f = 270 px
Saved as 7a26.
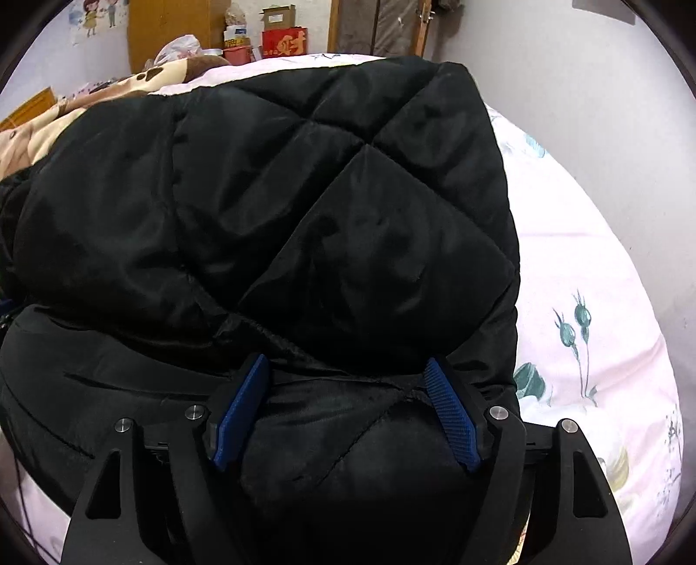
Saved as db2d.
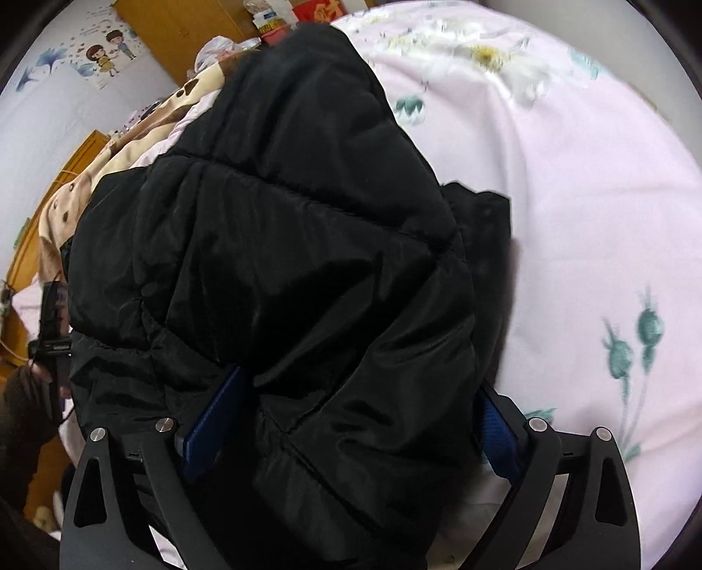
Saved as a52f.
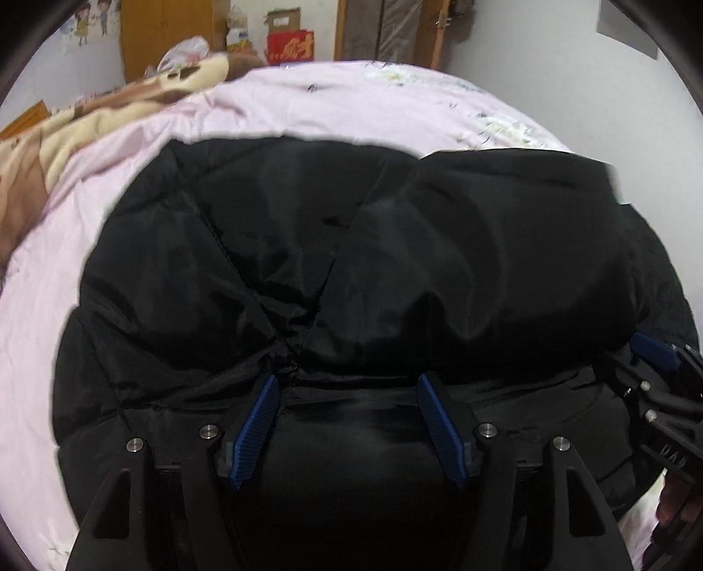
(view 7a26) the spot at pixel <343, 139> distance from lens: 8.9 cm
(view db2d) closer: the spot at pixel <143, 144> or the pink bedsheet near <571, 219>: The pink bedsheet near <571, 219>
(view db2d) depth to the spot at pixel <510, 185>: 12.6 cm
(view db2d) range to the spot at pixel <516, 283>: 10.6 cm
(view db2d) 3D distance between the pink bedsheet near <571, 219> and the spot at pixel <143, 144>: 110.8 cm
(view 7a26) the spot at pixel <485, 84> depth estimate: 117.7 cm
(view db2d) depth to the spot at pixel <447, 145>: 17.0 cm
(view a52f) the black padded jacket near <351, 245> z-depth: 11.4 cm
